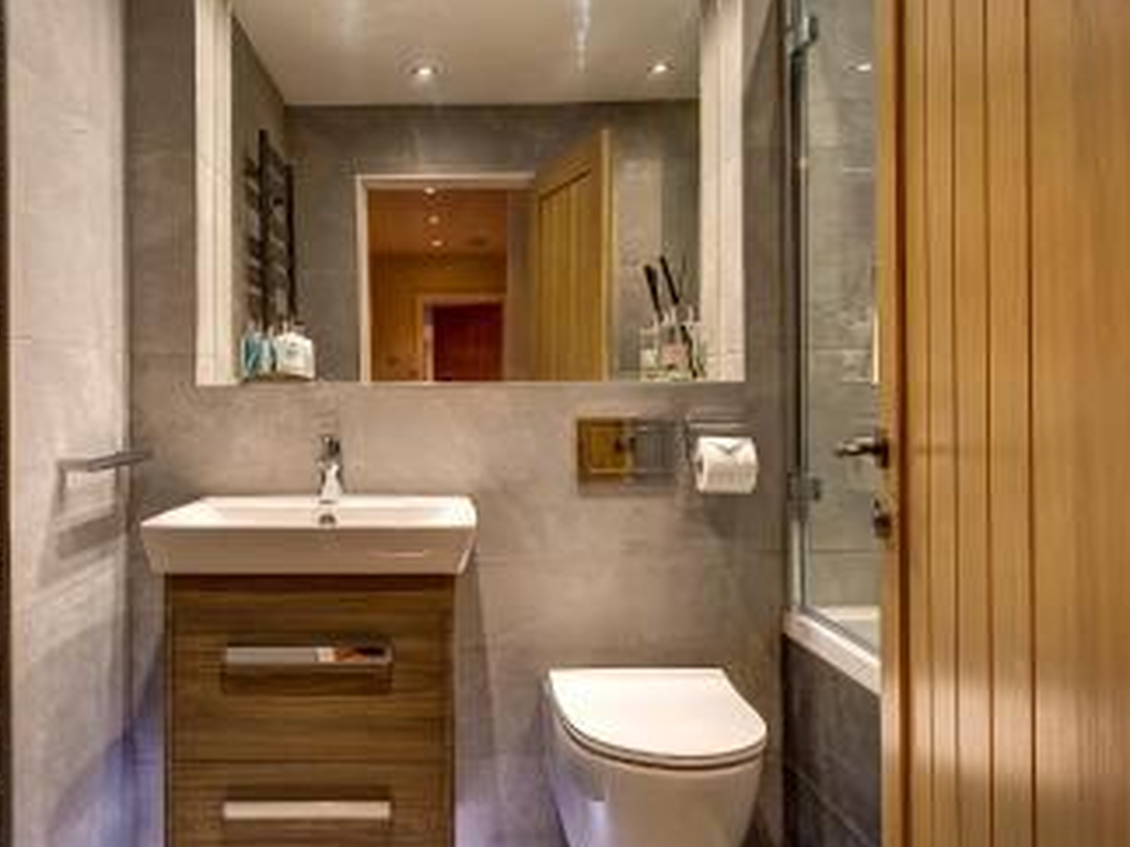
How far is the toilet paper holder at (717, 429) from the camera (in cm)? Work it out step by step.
Edge pixels: (683, 436), (748, 421)
True size ≈ 15.3 cm
Apparent size = sqrt((748 - 683)^2 + (436 - 421)^2) = 67 px
Focal length ≈ 990 px
Distance = focal length * true size / apparent size = 990 * 15.3 / 67 = 226.1 cm
